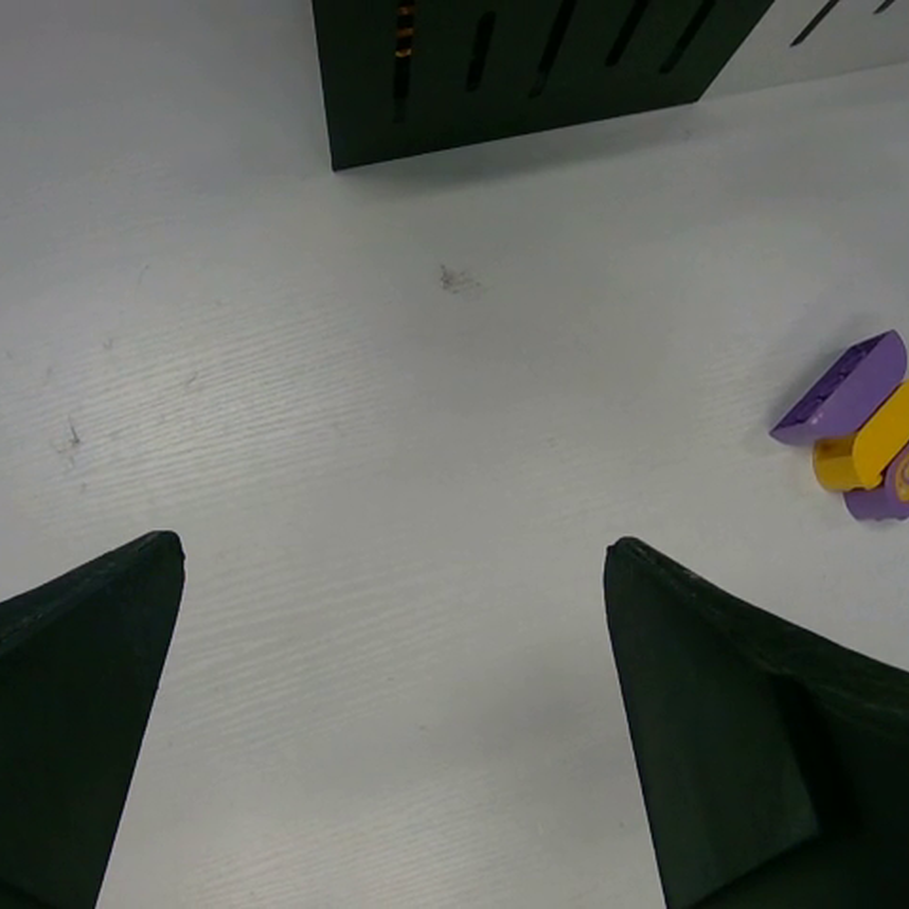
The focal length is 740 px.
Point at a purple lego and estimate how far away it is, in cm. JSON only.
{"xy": [841, 402], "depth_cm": 33.8}
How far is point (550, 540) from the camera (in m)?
0.354
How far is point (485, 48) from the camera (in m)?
0.286
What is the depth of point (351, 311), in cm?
35.6
